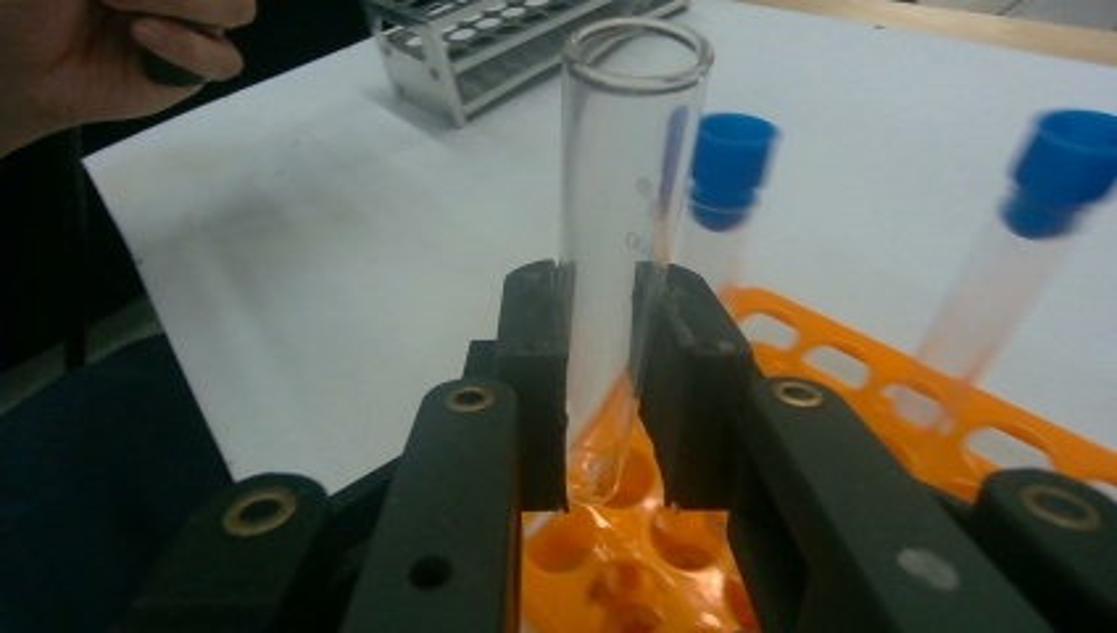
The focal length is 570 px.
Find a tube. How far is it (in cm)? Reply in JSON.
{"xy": [641, 96], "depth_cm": 6.3}
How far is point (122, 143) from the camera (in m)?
0.479
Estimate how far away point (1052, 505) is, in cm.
6.0
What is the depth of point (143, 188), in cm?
42.0
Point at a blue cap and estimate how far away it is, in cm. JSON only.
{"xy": [1065, 175], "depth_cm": 9.7}
